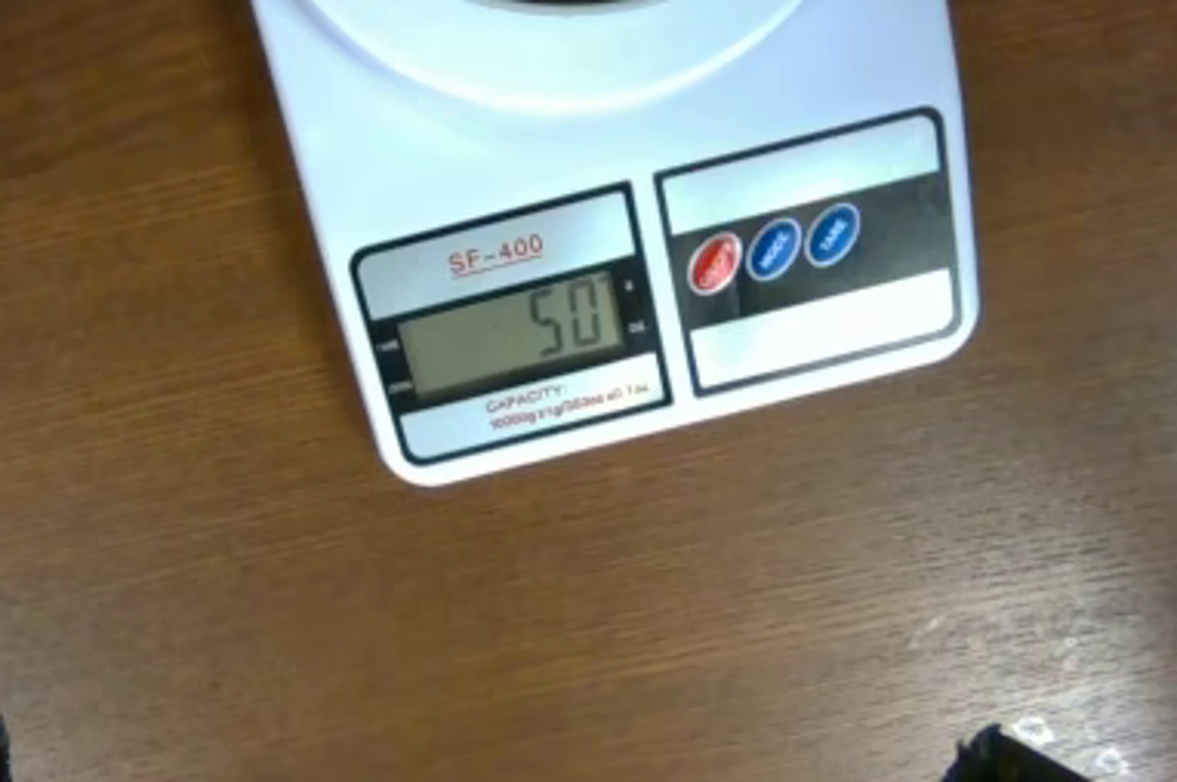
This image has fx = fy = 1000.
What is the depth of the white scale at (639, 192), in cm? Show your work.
True size ≈ 15.1 cm
Edge pixels: (307, 184), (947, 27)
Size in pixels = √((947 − 307)² + (184 − 27)²) = 659 px
Distance from the camera = focal length × true size ÷ size in pixels = 1000 × 15.1 ÷ 659 = 22.9 cm
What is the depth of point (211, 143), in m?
0.251
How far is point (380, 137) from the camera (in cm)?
22.8
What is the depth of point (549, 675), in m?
0.279
